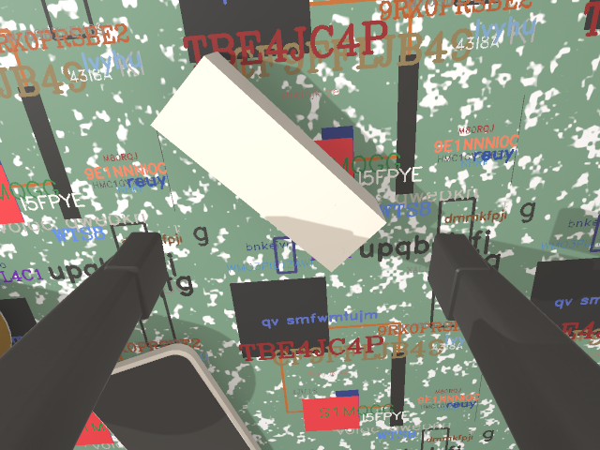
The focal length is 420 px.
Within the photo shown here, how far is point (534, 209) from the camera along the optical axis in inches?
7.70

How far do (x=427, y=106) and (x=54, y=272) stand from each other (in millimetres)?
194

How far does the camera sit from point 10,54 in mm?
164

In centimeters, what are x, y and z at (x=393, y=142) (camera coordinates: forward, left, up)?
(18.1, -4.1, 3.6)

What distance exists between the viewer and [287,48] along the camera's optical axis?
0.164 metres

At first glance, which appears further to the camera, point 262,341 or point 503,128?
point 262,341

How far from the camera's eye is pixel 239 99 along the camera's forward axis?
0.147 m

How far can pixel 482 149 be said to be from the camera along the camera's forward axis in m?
0.183

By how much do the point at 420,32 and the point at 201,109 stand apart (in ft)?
0.296

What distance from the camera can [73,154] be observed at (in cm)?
18.2

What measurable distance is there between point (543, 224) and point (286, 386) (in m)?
0.163

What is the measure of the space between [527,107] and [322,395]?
186 millimetres

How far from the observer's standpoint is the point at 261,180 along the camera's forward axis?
160 mm

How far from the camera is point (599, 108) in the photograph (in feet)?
0.576

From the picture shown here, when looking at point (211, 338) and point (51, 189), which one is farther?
point (211, 338)

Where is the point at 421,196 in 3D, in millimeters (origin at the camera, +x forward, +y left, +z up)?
(192, -56, 13)

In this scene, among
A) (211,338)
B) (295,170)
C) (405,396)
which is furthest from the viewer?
(405,396)
